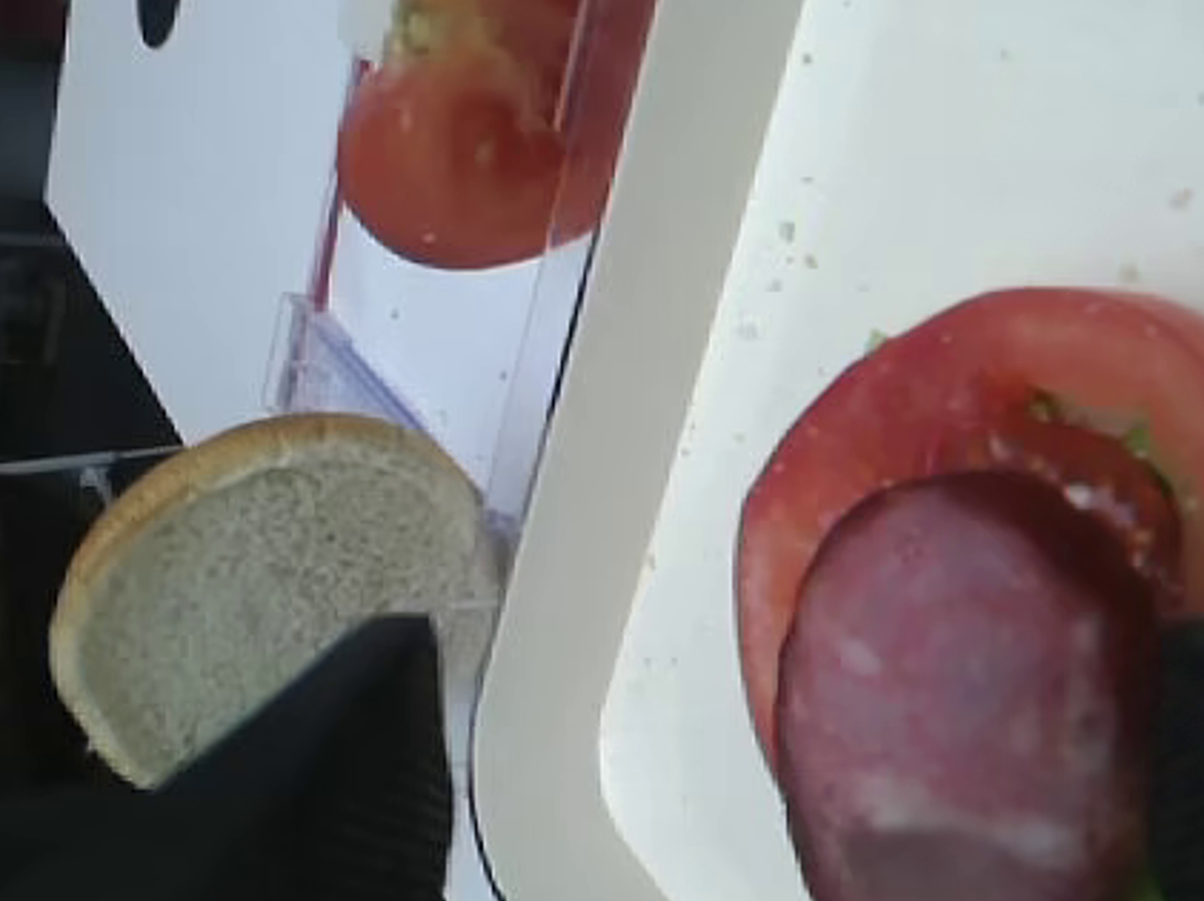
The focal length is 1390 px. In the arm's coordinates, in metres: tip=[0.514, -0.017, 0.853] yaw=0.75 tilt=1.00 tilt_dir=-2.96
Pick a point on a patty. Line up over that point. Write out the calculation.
Patty: at (968, 739)
Going straight down, the gripper lands at: (1065, 691)
Gap right in the picture ≈ -0.012 m
Gap up in the picture ≈ -0.007 m
Picture right, in the arm's axes = (cos(yaw), sin(yaw)) = (cos(0.75), sin(0.75)) = (0.732, 0.682)
Picture up, in the arm's axes = (-sin(yaw), cos(yaw)) = (-0.682, 0.732)
Move = gap right * picture right + gap up * picture up = -0.012 * (0.732, 0.682) + (-0.007) * (-0.682, 0.732) = (-0.004, -0.013) m
Goal = tip + move = (0.514, -0.017) + (-0.004, -0.013) = (0.510, -0.030) m
Length of the move = sqrt((-0.004)^2 + (-0.013)^2) = 0.014 m
Lined up to begin with (within 0.02 m)? 0.014 < 0.02, so yes
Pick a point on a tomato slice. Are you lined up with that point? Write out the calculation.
Tomato slice: at (1139, 439)
Going straight down, the gripper lands at: (1065, 691)
Gap right in the picture ≈ -0.006 m, after correcting for the viewing angle (in raw pixels, the point is right of the landing spot)
Gap up in the picture ≈ 0.026 m
Picture right, in the arm's axes = (cos(yaw), sin(yaw)) = (cos(0.75), sin(0.75)) = (0.732, 0.682)
Picture up, in the arm's axes = (-sin(yaw), cos(yaw)) = (-0.682, 0.732)
Move = gap right * picture right + gap up * picture up = -0.006 * (0.732, 0.682) + 0.026 * (-0.682, 0.732) = (-0.022, 0.015) m
Goal = tip + move = (0.514, -0.017) + (-0.022, 0.015) = (0.492, -0.002) m
Length of the move = sqrt((-0.022)^2 + 0.015^2) = 0.027 m
Lined up (within 0.02 m)? 0.027 >= 0.02, so no
